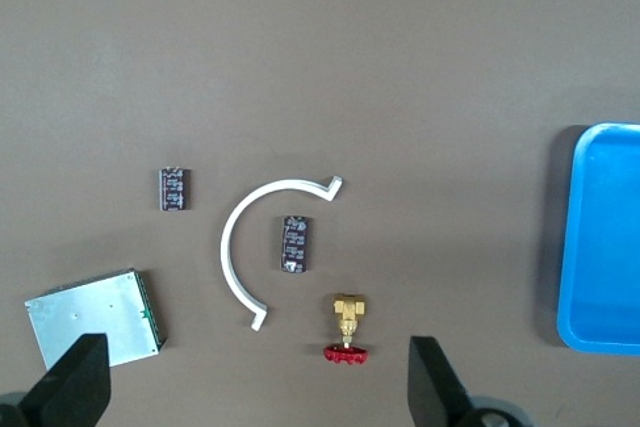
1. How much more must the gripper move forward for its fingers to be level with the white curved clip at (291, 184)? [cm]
41.2 cm.
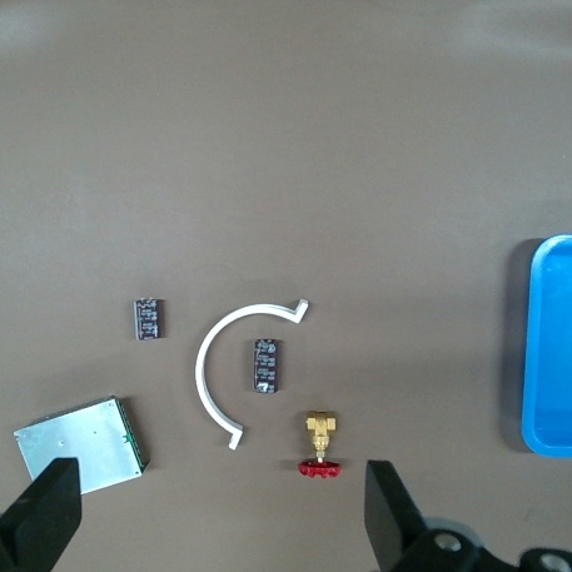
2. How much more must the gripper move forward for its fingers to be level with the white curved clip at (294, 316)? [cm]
40.9 cm.
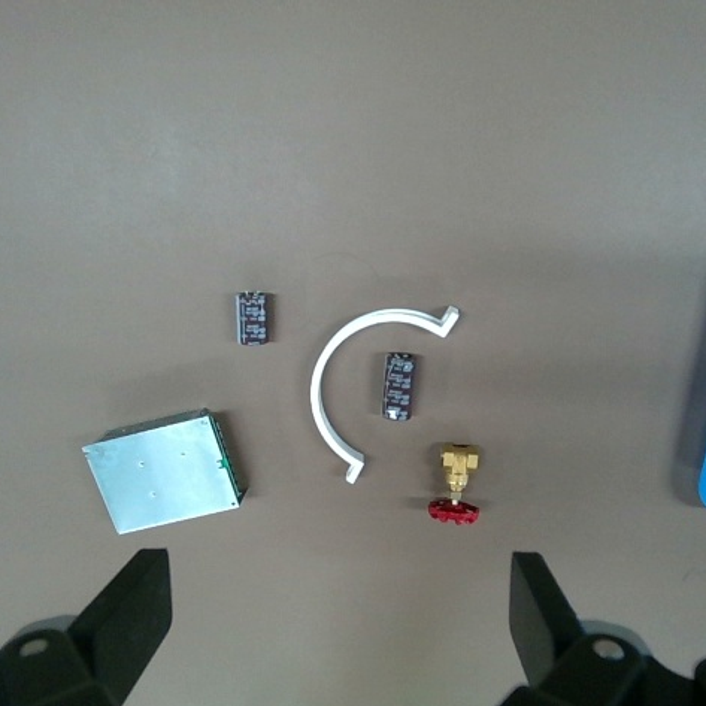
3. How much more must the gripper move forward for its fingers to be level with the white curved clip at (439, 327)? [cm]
37.9 cm.
